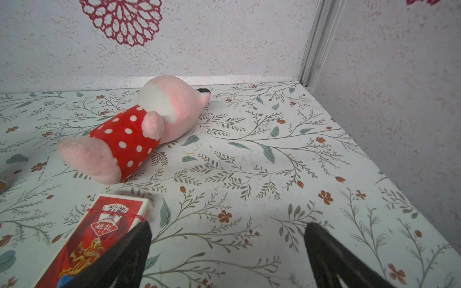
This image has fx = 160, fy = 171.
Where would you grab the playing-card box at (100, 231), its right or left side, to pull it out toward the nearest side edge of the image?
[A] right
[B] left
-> B
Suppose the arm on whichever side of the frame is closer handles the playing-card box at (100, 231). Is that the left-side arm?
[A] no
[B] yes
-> B
